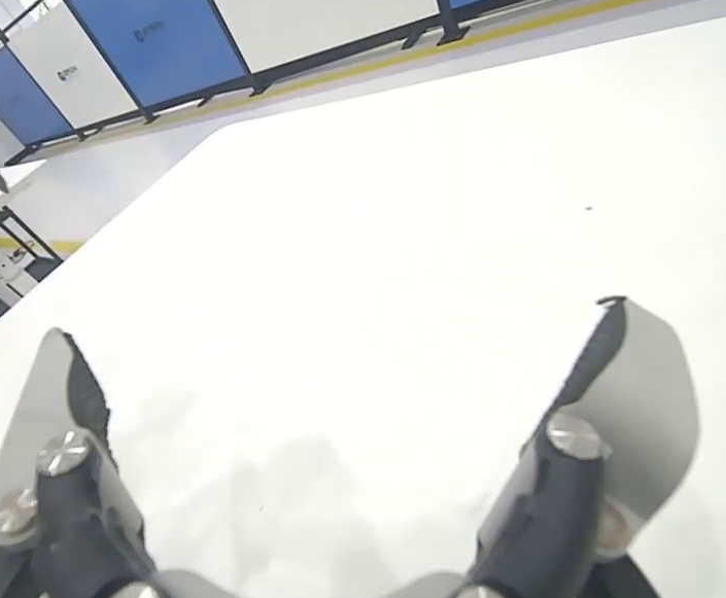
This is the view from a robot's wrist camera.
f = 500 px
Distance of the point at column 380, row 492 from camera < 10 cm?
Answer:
No.
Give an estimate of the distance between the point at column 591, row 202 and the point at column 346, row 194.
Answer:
19.1 cm.
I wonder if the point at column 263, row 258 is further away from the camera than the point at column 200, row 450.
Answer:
Yes.
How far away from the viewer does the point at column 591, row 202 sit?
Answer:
28.6 cm.
